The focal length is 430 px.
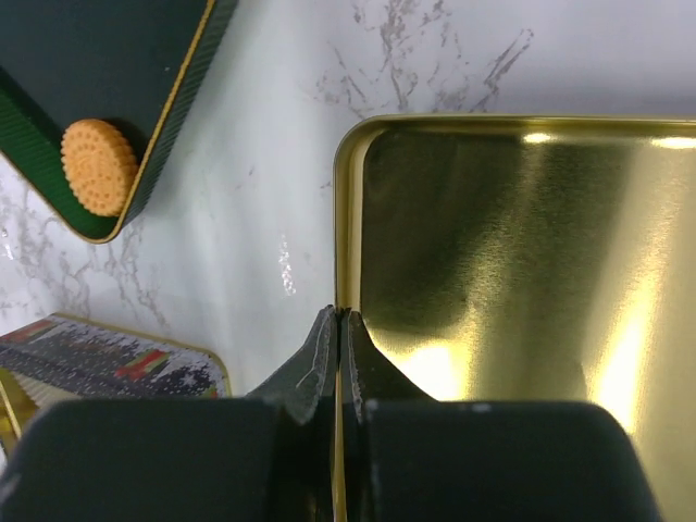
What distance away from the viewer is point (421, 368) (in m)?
0.167

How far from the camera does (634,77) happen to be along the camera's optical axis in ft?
0.391

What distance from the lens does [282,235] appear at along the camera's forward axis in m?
0.193

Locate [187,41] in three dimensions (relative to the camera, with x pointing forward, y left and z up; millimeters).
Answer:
(176, 66, 92)

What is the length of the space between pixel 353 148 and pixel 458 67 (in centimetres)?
4.3

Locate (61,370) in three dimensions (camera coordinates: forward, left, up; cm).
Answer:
(23.1, 15.6, -6.0)

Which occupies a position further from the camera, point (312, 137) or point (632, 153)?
point (312, 137)

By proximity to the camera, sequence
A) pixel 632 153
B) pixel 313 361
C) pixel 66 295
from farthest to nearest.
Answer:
pixel 66 295 > pixel 632 153 > pixel 313 361

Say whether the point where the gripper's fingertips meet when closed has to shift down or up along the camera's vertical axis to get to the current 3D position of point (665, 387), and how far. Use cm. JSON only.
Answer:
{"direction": "down", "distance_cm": 2.1}

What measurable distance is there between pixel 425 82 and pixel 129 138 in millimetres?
149

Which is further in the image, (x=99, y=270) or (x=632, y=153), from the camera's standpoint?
(x=99, y=270)

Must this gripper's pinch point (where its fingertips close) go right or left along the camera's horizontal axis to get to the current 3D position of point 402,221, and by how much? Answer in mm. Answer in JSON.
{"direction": "right", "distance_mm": 22}

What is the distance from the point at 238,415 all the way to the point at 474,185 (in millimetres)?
124

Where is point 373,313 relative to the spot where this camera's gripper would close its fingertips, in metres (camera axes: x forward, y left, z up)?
(0.014, -0.012, 0.001)

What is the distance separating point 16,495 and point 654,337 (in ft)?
0.534

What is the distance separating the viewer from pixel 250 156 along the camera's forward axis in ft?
0.609

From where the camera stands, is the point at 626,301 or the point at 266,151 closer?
the point at 626,301

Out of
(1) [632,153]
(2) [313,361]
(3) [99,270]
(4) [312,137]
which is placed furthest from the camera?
(3) [99,270]

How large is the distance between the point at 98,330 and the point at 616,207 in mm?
291

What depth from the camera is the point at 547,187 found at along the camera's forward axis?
0.134m

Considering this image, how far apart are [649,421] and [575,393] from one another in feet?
0.080

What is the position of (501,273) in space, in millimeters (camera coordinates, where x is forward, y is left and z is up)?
(147, -54, -4)

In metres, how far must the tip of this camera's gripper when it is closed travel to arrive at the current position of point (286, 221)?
0.060

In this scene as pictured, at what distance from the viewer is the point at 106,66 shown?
20.1cm

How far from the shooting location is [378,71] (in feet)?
0.491

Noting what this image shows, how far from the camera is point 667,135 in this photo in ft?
0.388

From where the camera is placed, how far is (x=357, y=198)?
0.493ft
